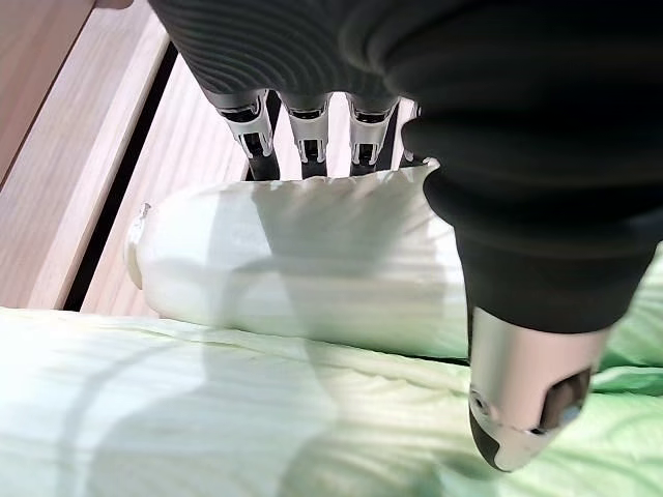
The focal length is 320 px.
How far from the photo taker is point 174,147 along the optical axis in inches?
7.69

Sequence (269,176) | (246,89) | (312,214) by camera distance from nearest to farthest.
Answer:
1. (246,89)
2. (312,214)
3. (269,176)

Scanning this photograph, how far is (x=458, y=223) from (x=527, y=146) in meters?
0.017

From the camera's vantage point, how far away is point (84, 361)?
0.411 ft

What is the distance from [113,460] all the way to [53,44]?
23.2cm

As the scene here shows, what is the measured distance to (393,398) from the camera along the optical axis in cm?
11.0

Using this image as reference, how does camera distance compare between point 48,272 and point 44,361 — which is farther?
point 48,272

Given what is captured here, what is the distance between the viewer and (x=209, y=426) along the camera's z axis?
0.340 ft

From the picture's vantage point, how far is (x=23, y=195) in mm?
183

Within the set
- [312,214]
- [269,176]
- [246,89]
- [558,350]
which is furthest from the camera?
[269,176]

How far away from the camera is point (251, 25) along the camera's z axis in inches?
2.46

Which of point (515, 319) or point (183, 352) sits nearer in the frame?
point (515, 319)

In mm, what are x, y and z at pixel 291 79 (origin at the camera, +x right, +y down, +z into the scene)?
(-11, -45, 78)

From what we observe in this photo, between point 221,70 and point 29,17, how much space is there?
0.600 feet

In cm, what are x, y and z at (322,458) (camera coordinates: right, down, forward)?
(-0.4, 5.4, 9.3)

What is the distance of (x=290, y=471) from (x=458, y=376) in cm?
6.1

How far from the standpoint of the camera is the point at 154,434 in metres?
0.110

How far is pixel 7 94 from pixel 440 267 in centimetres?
24.0

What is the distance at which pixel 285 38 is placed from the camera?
6.3cm

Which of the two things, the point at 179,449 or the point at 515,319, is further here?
the point at 179,449

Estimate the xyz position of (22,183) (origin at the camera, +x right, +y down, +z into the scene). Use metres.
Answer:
(-0.179, -0.048, 0.184)

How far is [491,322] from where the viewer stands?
0.213 ft

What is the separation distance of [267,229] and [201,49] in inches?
2.14
